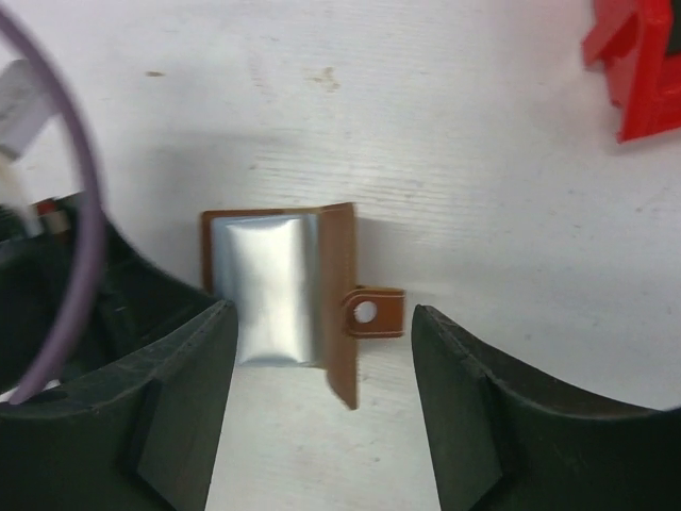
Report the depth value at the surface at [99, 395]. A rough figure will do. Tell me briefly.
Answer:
72 millimeters or so.
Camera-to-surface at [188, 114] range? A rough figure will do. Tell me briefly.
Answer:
Maybe 318 millimeters.
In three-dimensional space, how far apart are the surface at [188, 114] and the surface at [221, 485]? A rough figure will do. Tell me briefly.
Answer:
They're about 261 millimeters apart.
